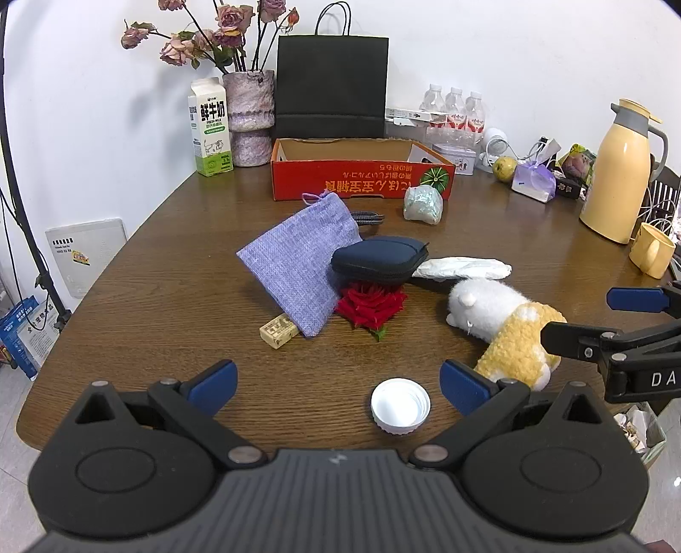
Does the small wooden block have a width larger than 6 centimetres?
no
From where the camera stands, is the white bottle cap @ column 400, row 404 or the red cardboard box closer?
white bottle cap
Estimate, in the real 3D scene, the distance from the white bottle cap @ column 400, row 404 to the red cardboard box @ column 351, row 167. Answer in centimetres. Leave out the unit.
40.7
